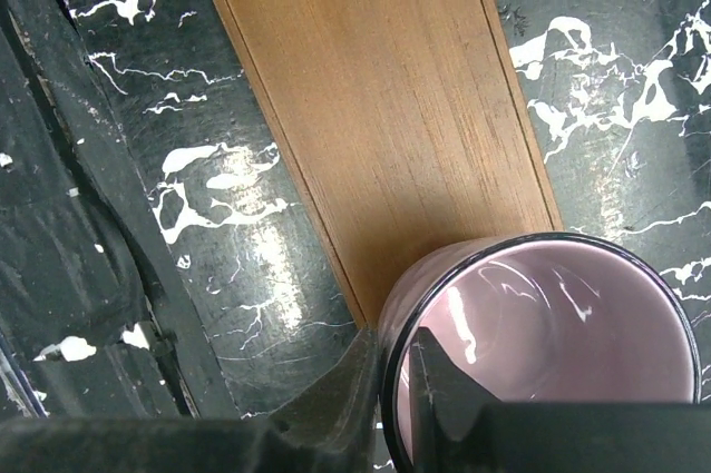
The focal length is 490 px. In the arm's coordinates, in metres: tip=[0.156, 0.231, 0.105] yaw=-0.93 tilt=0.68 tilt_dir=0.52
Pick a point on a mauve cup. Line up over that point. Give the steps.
Mauve cup: pixel (553, 333)
Spot straight below the gripper: (384, 296)
Error right in the picture: about 0.062 m
Error up in the picture: about -0.011 m
Picture right, in the arm's axes = (cos(yaw), sin(yaw)) = (cos(-0.93), sin(-0.93)) = (0.598, -0.802)
Picture up, in the arm's axes = (-sin(yaw), cos(yaw)) = (0.802, 0.598)
Move = error right * picture right + error up * picture up = 0.062 * (0.598, -0.802) + (-0.011) * (0.802, 0.598) = (0.028, -0.056) m
Goal = tip + move = (0.156, 0.231) + (0.028, -0.056) = (0.184, 0.175) m
Length of the move = sqrt(0.028^2 + (-0.056)^2) = 0.063 m
Lined up already (within 0.02 m)? 0.063 >= 0.02, so no
